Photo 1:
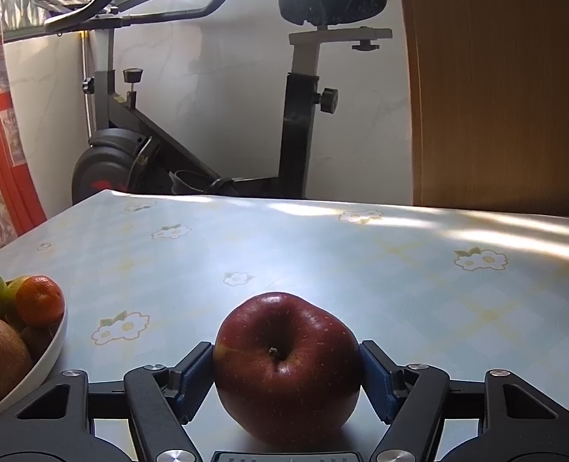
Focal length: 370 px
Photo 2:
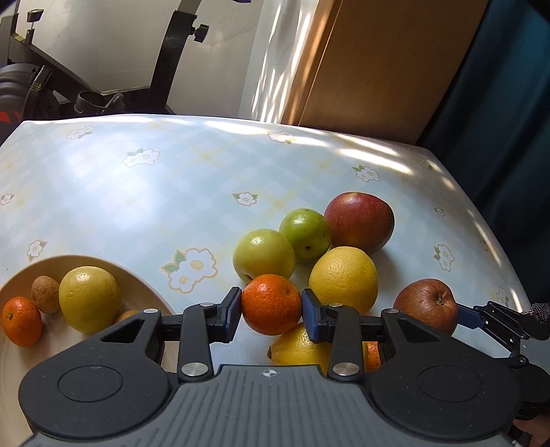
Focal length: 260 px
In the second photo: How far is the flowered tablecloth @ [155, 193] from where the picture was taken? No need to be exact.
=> roughly 24cm
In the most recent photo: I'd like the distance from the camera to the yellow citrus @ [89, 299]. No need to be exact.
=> roughly 12cm
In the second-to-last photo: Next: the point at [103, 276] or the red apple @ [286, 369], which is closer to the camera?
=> the red apple @ [286, 369]
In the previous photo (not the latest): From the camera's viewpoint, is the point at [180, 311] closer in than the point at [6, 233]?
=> yes
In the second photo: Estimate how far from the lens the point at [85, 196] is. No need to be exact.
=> roughly 21cm
